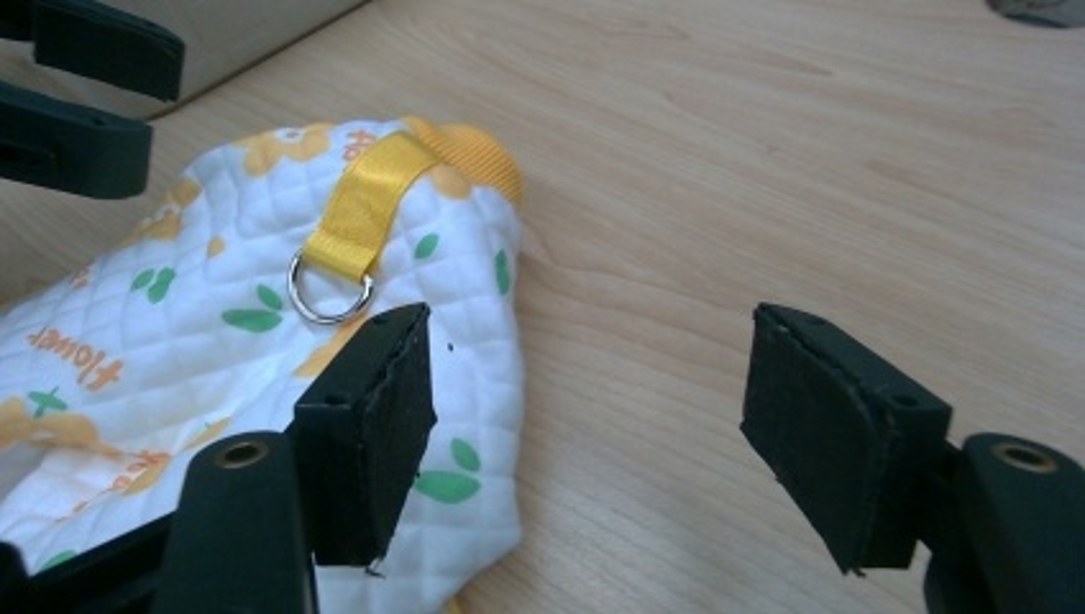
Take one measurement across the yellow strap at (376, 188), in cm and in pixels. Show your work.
Physical size ≈ 4.3 cm
Edge pixels: (326, 267), (410, 136)
Size in the image = √((410 - 326)² + (267 - 136)²) = 156 px
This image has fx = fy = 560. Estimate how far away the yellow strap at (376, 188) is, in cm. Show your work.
Depth = focal length × physical size / size in the image = 560 × 4.3 / 156 = 15.4 cm
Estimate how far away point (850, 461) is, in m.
0.071
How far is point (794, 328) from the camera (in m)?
0.087
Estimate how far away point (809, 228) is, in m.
0.194
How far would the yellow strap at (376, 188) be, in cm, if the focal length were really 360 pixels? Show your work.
Depth = focal length × physical size / size in the image = 360 × 4.3 / 156 = 9.9 cm
